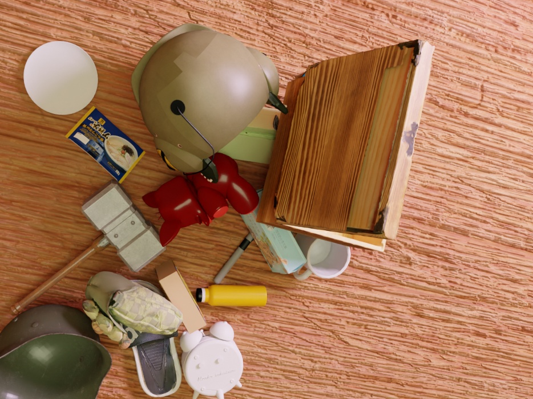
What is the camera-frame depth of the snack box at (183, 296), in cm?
104.8
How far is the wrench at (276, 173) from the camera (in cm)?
105.0
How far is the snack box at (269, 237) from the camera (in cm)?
104.9
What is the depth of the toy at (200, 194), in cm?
99.4
